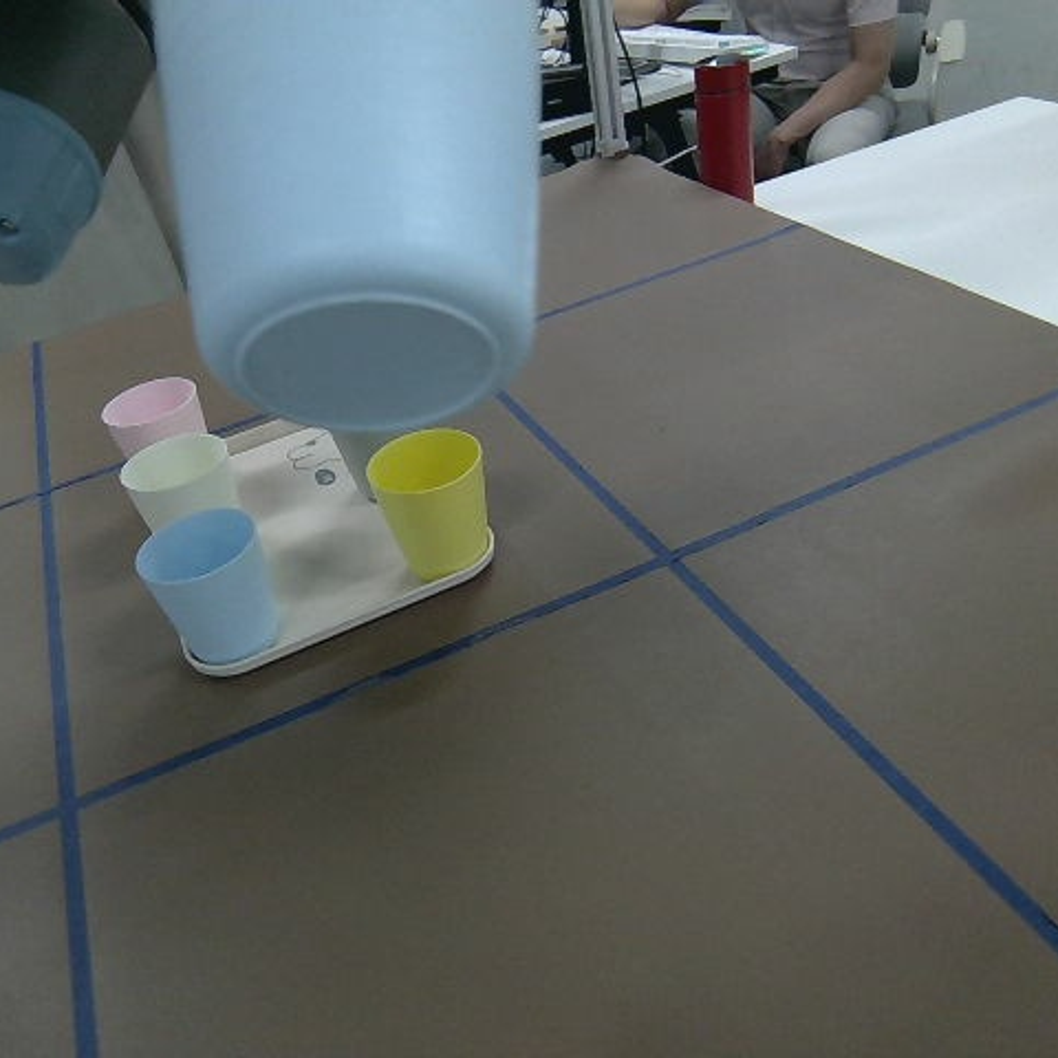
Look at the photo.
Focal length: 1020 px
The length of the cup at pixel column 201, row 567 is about 10 centimeters.
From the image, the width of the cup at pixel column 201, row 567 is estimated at 7 centimeters.
